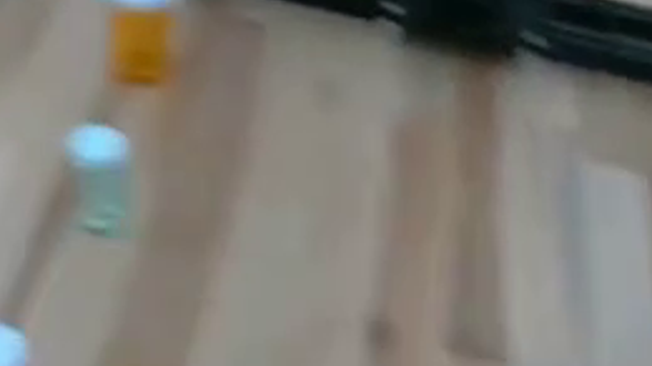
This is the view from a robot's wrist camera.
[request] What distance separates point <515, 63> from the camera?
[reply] The depth is 63.7 cm.
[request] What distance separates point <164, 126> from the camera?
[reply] The depth is 52.3 cm.
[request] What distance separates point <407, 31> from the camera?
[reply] The depth is 62.9 cm.
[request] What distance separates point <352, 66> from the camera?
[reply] The depth is 60.0 cm.
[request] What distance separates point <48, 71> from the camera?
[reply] The depth is 54.0 cm.
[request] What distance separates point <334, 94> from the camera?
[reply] The depth is 57.6 cm.
